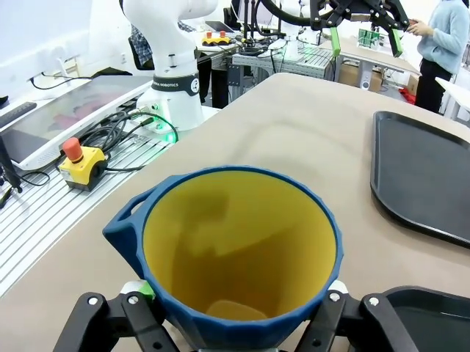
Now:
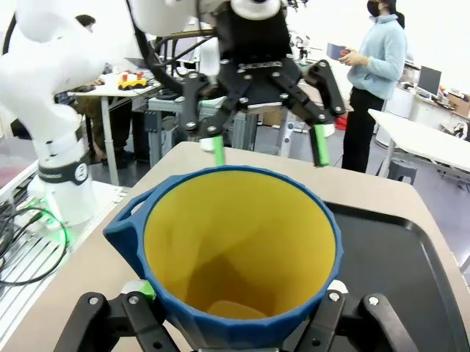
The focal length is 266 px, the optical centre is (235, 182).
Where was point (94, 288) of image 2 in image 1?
[225, 138]
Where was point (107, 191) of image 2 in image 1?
[210, 109]
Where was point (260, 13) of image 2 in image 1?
out of view
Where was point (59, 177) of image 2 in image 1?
[175, 86]
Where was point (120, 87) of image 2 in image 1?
[204, 43]
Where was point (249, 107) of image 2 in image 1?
[351, 15]
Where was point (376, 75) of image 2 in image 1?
[442, 47]
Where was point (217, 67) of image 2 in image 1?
[297, 27]
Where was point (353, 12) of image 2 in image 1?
out of view
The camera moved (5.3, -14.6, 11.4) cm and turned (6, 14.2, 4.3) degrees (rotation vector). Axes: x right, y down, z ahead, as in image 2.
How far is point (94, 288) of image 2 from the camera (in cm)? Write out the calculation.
Match in image 1: (225, 138)
Lens distortion: too large to triangulate
Estimated depth: about 26.7 cm
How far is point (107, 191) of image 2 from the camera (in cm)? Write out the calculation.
Match in image 1: (210, 109)
Lens distortion: too large to triangulate
Estimated depth: about 63.0 cm
